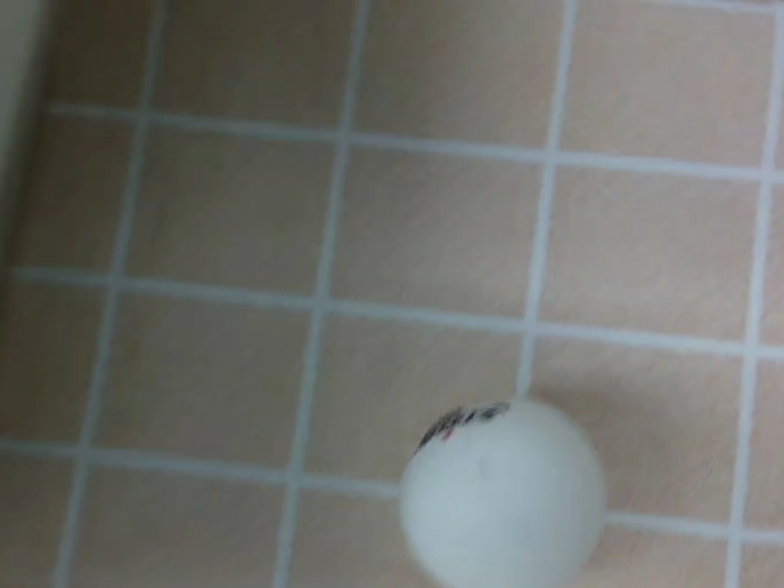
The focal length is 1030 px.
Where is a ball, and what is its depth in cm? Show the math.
Location: (503, 486)
Edge pixels: (401, 520), (604, 485)
Apparent size = sqrt((604 - 401)^2 + (520 - 485)^2) = 206 px
Actual size: about 3.9 cm
Distance = focal length * actual size / apparent size = 1030 * 3.9 / 206 = 19.5 cm
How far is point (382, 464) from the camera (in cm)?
22.4
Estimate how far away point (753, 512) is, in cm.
21.9
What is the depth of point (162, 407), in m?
0.228
